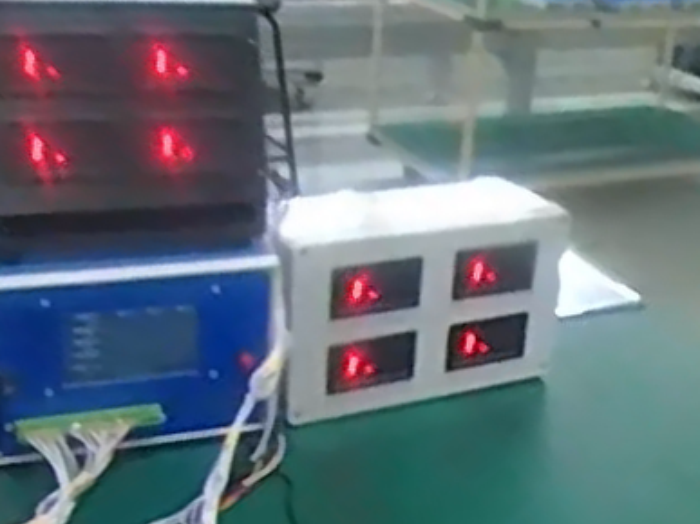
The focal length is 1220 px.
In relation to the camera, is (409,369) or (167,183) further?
(409,369)

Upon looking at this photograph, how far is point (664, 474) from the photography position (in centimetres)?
93.3

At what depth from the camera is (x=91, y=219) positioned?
0.853 meters

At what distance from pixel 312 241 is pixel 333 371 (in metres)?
0.106

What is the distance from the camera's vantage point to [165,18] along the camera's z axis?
873 mm

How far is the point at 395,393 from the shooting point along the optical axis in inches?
37.79

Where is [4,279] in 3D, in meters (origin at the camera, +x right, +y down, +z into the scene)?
(-0.229, 0.012, 0.826)

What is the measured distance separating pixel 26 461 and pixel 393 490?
259 mm

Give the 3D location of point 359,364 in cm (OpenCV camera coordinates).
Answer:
(0.7, 7.9, 93.8)

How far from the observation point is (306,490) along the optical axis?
845 millimetres

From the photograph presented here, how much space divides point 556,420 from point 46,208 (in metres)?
0.425

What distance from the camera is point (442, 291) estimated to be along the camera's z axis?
37.38 inches

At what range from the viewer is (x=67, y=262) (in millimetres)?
841

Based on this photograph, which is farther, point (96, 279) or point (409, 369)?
point (409, 369)

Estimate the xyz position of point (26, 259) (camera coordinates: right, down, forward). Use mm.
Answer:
(-222, -1, 854)

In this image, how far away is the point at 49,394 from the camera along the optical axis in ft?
2.769

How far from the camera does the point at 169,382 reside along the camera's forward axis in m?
0.880

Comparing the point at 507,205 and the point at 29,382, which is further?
the point at 507,205

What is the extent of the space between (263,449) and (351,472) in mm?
70

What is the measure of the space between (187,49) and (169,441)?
0.905ft

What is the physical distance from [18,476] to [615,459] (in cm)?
44.6
